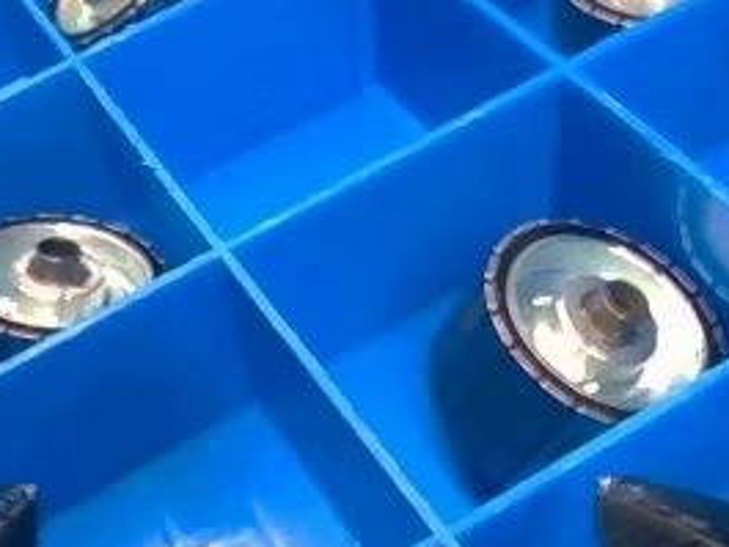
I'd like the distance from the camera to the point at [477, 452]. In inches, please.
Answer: about 6.1in
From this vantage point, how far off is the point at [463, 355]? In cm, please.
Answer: about 15.3cm
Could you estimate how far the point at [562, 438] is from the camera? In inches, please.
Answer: about 5.6in
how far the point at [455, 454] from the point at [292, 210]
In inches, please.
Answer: about 1.7in
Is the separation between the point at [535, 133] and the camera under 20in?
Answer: yes
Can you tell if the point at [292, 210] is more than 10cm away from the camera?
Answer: yes
